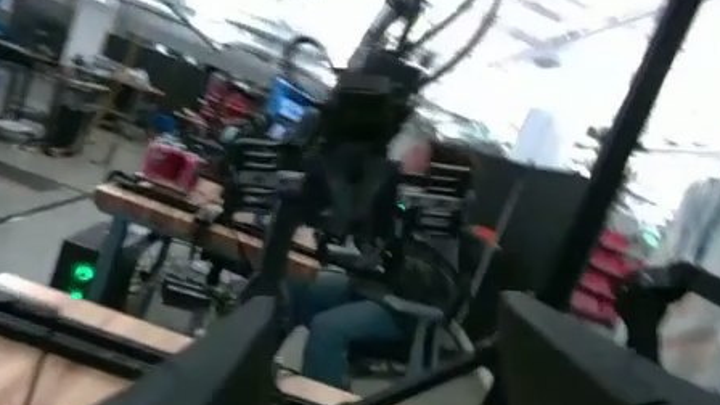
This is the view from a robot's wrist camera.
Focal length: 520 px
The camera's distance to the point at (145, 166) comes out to 1.92m.
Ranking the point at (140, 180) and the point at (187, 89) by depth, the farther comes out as the point at (187, 89).
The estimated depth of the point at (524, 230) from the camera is 3.80m.
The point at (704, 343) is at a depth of 2.07m.
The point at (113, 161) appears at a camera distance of 5.34m.
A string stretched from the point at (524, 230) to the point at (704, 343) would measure 1.77m.
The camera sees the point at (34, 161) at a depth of 4.96m.
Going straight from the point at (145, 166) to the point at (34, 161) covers 3.89m.
